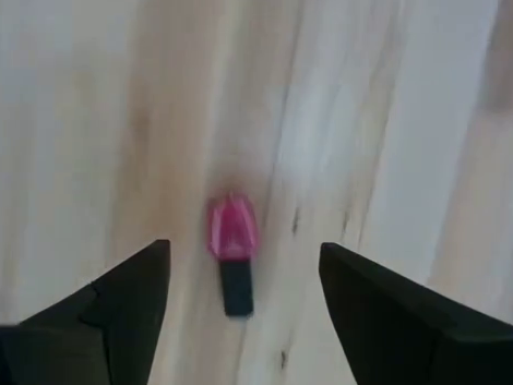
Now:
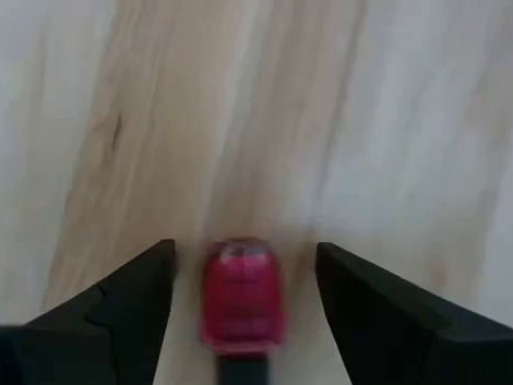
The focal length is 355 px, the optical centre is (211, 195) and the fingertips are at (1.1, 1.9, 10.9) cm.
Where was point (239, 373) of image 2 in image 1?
[233, 270]
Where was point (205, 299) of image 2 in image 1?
[211, 231]
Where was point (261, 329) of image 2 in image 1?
[245, 243]
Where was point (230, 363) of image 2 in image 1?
[227, 264]
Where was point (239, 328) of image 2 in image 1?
[232, 243]
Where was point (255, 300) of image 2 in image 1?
[240, 229]
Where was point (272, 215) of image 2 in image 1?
[247, 168]
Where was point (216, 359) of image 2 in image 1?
[218, 261]
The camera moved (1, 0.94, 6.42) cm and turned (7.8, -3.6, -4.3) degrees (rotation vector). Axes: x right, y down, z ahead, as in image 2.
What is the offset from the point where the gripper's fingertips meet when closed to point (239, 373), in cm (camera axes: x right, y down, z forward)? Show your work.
Same point in image 1: (233, 270)
Lens distortion: small
Corrected for the turn = (233, 270) rotated by (-7.8, 3.6, 4.3) degrees = (249, 325)
Shift in y = 325 − 373 = -48 px
Pixels from centre = 325 − 195 = 130 px
Depth = (focal length × move down − pixels from centre × move ahead) / shift = (355 × 0.94 − 130 × 6.42) / (-48) = (333.7 − 834.6) / (-48) = -500.9 / (-48) = 10.4 cm
Right of the camera = (x − centre x) × depth / focal length = (239 − 211) × 10.4 / 355 = 0.8 cm
Down from the camera = (y − centre y) × depth / focal length = (373 − 195) × 10.4 / 355 = 5.2 cm
From the fingertips = (right, down, depth) − fingertips = (0.8, 5.2, 10.4) − (1.1, 1.9, 10.9) = (-0.3, 3.3, -0.5) cm
Is that point where the fingertips would close? no
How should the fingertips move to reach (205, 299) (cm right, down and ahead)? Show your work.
Same point in image 1: (211, 231)
Lens distortion: small
Corrected for the turn = (211, 231) rotated by (-7.8, 3.6, 4.3) degrees = (229, 282)
Shift in x = 229 − 205 = 24 px
Pixels from centre = 229 − 211 = 18 px
Depth = (focal length × move right − pixels from centre × move ahead) / shift = (355 × 1 − 18 × 6.42) / 24 = (355 − 115.56) / 24 = 239.44 / 24 = 10.0 cm
Right of the camera = (x − centre x) × depth / focal length = (205 − 211) × 10.0 / 355 = -0.2 cm
Down from the camera = (y − centre y) × depth / focal length = (299 − 195) × 10.0 / 355 = 2.9 cm
From the fingertips = (right, down, depth) − fingertips = (-0.2, 2.9, 10.0) − (1.1, 1.9, 10.9) = (-1.3, 1.0, -0.9) cm
Is that point where the fingertips would close? yes
